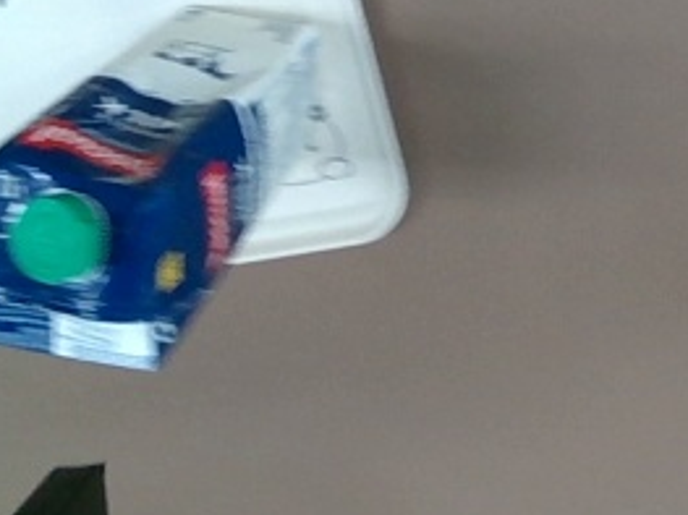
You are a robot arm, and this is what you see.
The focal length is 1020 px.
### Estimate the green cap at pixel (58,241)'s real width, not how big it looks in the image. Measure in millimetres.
36 millimetres, roughly.

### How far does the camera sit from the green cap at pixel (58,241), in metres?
About 0.346 metres.

